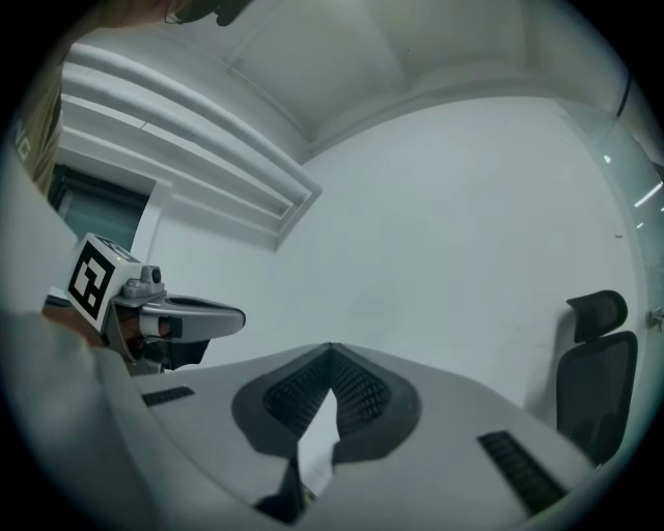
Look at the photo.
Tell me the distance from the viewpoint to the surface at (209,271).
About 903mm.
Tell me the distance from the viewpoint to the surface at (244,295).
About 1079mm.
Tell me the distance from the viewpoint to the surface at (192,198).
About 832mm.
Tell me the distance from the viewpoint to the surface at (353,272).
About 846mm.
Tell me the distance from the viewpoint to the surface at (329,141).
About 1505mm.
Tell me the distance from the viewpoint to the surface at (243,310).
About 1056mm.
